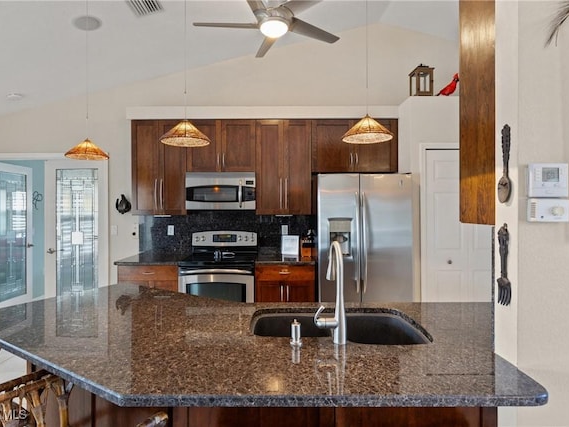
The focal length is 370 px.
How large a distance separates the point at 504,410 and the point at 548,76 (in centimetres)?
102

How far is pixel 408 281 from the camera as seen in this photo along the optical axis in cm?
347

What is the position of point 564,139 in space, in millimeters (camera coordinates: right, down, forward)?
(841, -222, 1141)

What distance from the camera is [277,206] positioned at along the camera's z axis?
12.9 ft

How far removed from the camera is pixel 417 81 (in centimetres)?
368

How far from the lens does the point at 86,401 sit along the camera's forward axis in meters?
1.37

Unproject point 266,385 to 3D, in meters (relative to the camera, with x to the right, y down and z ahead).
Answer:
(-0.05, 0.46, 1.01)

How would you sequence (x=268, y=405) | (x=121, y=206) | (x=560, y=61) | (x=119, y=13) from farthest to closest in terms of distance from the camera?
1. (x=121, y=206)
2. (x=119, y=13)
3. (x=560, y=61)
4. (x=268, y=405)

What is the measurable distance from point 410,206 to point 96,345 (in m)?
2.84

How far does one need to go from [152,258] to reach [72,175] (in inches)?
63.6

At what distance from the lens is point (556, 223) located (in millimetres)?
1141

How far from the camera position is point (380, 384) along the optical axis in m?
1.02

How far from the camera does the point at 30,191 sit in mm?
5130

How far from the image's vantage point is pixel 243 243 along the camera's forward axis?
419cm

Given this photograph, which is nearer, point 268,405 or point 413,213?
point 268,405

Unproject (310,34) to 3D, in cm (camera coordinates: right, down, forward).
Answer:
(18, -121, 254)

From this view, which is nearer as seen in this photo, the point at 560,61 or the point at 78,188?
the point at 560,61

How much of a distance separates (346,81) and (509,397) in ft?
12.5

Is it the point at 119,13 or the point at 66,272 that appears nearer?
the point at 119,13

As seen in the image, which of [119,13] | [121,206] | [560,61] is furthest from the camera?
[121,206]

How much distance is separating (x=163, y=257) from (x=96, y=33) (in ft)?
7.00

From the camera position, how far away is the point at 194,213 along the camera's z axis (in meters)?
4.21

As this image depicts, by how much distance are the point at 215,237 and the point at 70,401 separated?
2774 mm
